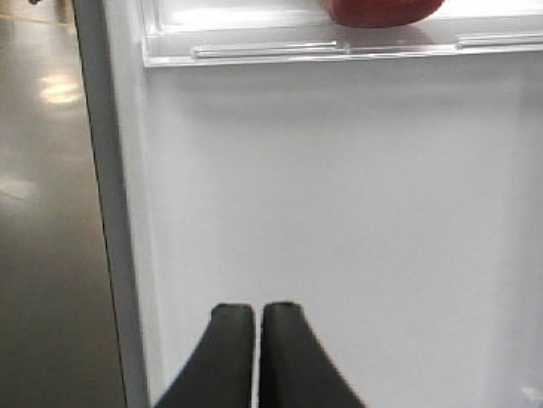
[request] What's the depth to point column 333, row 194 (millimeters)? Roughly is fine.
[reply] about 472 mm
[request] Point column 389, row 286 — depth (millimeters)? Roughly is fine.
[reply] about 509 mm
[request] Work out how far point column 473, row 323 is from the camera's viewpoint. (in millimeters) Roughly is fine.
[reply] about 530 mm
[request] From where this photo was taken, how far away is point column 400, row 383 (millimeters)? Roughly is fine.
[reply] about 549 mm
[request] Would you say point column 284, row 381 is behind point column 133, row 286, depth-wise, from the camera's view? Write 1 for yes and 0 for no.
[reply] 0
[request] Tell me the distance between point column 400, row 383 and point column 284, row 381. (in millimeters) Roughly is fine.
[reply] about 480 mm
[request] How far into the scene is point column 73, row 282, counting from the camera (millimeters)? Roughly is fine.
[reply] about 2204 mm
